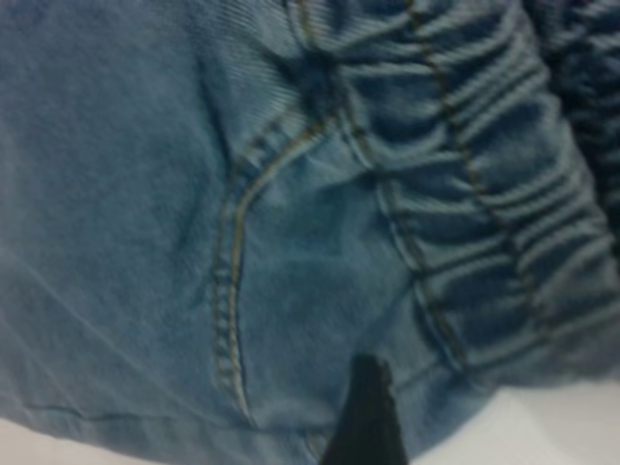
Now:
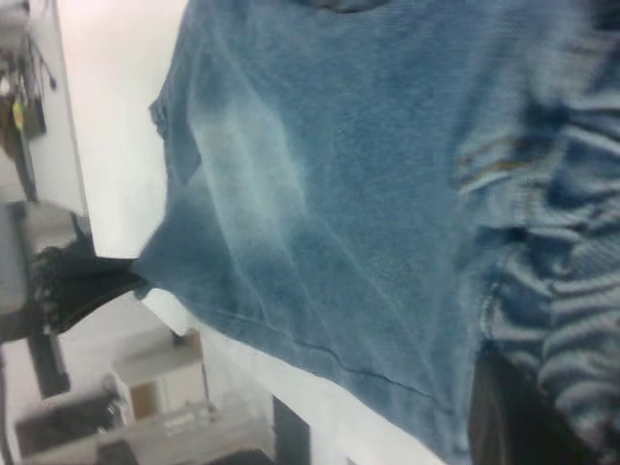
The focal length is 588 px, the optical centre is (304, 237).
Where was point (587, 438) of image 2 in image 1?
on the gripper
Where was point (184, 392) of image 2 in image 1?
out of view
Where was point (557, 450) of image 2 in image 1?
on the gripper
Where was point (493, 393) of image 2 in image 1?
on the gripper
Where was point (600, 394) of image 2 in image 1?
on the gripper
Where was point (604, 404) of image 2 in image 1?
on the gripper
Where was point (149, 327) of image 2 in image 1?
out of view
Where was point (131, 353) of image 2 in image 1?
out of view
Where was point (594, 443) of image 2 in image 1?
on the gripper
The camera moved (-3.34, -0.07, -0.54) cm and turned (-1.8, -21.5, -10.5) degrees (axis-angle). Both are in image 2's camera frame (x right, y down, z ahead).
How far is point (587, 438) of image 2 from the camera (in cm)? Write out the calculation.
Same point in image 1: it moves with the camera, so can't triangulate
Estimated depth ≈ 11.0 cm
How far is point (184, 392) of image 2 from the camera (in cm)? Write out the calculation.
Same point in image 1: out of view, so can't triangulate
Estimated depth ≈ 227.7 cm
